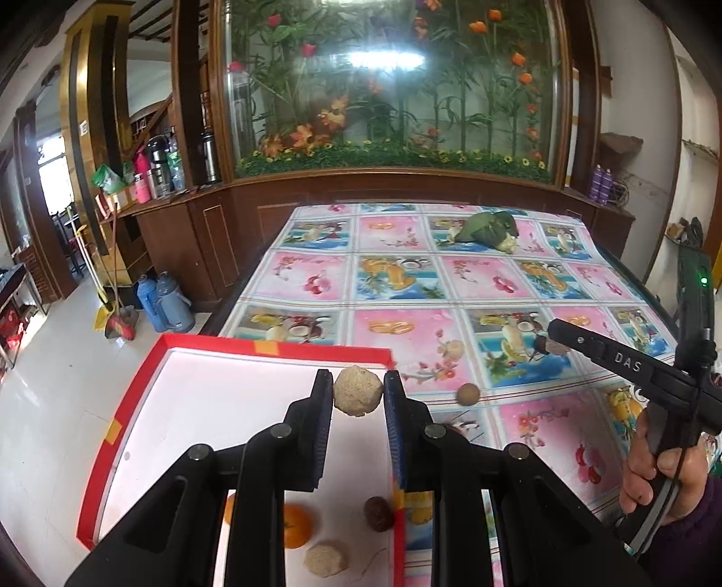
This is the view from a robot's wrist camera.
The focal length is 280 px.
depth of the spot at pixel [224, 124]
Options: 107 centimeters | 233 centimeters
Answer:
107 centimeters
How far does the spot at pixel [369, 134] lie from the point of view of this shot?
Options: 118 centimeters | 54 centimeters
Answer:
118 centimeters
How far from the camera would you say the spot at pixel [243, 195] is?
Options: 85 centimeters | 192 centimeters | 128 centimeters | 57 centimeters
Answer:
128 centimeters
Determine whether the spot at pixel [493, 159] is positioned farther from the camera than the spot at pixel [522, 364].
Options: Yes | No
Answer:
Yes
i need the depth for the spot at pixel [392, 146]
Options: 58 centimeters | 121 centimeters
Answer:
121 centimeters
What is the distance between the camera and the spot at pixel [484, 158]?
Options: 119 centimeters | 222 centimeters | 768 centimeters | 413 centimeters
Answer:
119 centimeters
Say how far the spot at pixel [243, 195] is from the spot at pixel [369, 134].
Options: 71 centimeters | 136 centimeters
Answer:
71 centimeters
